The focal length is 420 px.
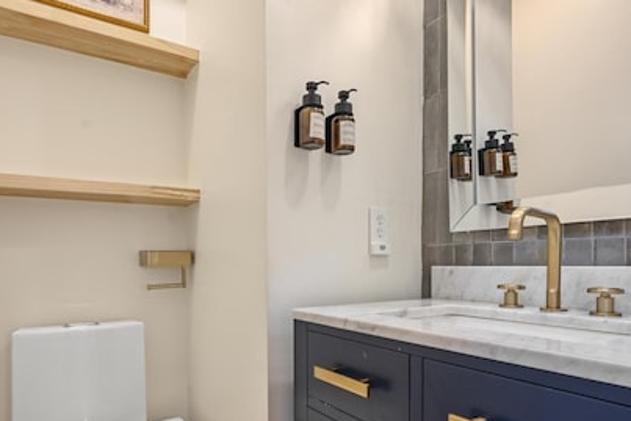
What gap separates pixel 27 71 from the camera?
1.54 metres

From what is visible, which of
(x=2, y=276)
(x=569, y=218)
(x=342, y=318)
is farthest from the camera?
(x=2, y=276)

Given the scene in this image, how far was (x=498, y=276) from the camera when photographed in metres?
1.32

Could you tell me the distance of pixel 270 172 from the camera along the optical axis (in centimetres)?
122

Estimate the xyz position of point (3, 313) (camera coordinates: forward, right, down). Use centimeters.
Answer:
(139, -112, 37)

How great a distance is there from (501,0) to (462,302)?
3.11ft

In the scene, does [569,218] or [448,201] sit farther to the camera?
[448,201]

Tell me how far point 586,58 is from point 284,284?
1008mm

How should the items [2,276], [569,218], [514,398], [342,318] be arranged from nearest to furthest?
[514,398], [342,318], [569,218], [2,276]

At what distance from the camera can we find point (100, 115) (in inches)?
65.8

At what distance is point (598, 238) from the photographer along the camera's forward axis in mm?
1134

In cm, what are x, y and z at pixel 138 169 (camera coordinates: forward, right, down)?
(172, -74, -16)

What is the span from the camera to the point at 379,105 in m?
1.50

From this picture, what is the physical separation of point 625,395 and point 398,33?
135cm

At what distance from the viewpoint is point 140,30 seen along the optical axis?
173cm

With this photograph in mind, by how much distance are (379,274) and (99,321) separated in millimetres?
1092

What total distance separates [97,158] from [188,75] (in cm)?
52

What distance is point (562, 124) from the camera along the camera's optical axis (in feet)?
4.12

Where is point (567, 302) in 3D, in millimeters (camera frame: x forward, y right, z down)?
(1149, 663, 252)

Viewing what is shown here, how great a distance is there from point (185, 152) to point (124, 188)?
398 mm

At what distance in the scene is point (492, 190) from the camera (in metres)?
1.40

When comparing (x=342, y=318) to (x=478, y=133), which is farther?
(x=478, y=133)

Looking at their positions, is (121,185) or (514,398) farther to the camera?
(121,185)
